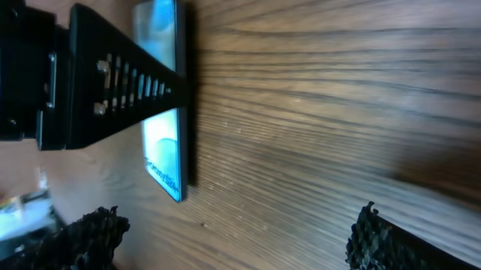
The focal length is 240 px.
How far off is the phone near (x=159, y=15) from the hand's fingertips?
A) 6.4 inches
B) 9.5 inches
A)
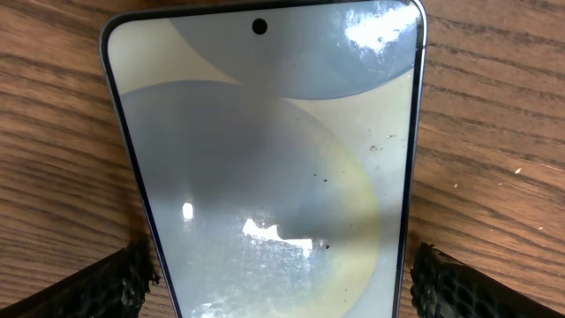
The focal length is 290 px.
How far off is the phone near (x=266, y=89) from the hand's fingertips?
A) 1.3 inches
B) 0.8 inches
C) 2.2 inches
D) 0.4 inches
C)
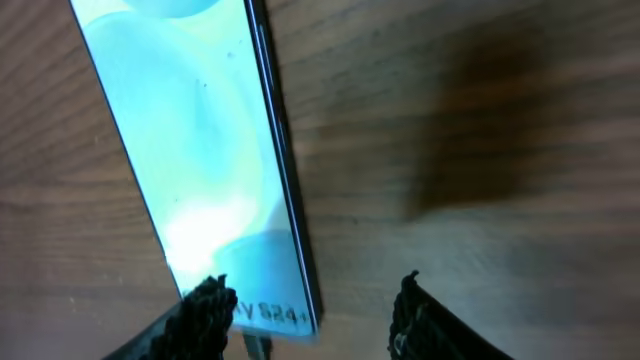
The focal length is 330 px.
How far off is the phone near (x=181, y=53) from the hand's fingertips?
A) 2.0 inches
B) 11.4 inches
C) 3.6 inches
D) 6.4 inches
C)
